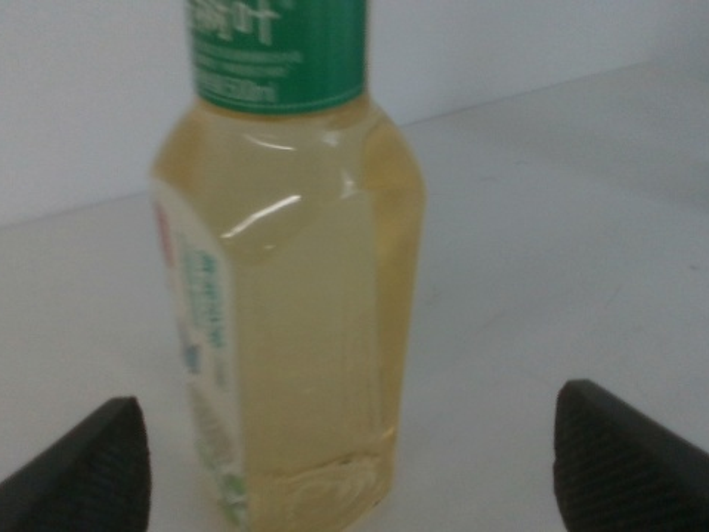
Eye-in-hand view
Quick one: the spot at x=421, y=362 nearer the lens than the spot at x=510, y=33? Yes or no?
Yes
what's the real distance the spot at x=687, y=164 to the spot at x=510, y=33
About 15.6 centimetres
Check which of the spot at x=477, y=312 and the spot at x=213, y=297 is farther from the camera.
The spot at x=477, y=312
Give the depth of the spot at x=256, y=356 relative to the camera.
About 18.8 centimetres
